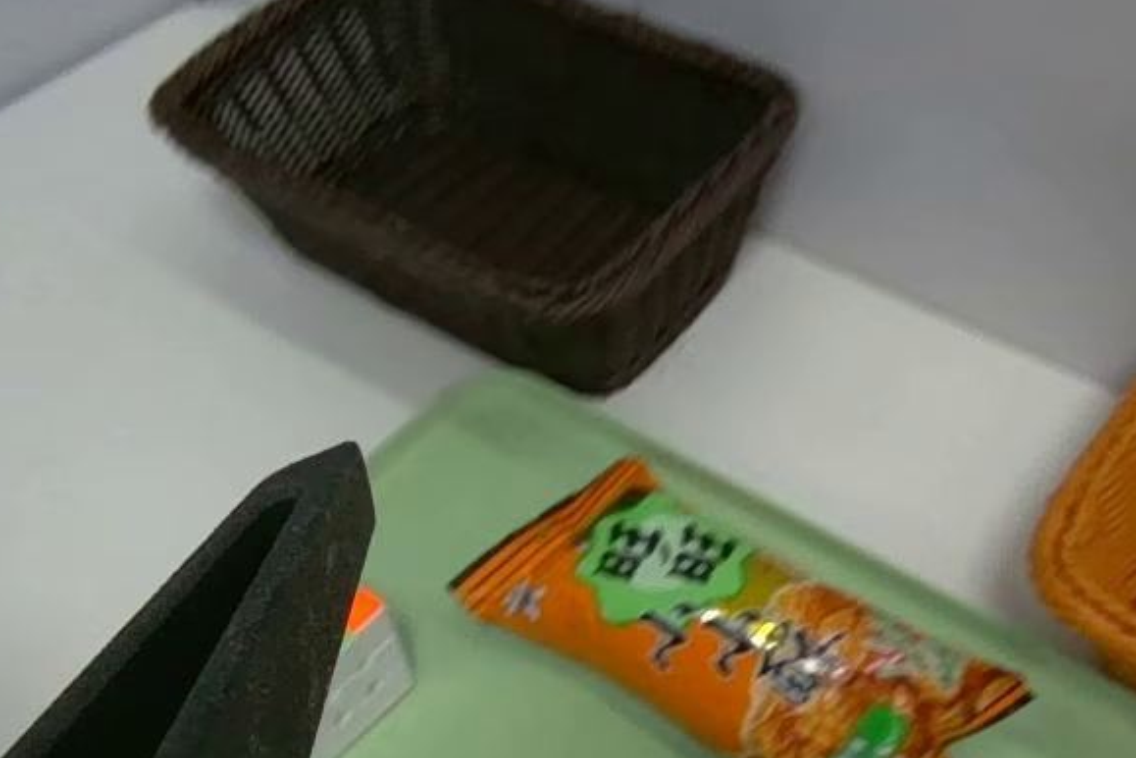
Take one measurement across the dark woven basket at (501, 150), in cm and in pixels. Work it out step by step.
True size ≈ 29.3 cm
Edge pixels: (226, 33), (732, 257)
Size in the image = sqrt((732 - 226)^2 + (257 - 33)^2) = 553 px
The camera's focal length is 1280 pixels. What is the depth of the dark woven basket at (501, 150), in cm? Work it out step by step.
Distance from the camera = focal length * true size / size in the image = 1280 * 29.3 / 553 = 67.8 cm
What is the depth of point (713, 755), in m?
0.514
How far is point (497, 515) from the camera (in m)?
0.591
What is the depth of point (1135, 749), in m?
0.512
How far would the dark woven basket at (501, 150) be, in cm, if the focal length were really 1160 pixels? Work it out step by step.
Distance from the camera = focal length * true size / size in the image = 1160 * 29.3 / 553 = 61.5 cm
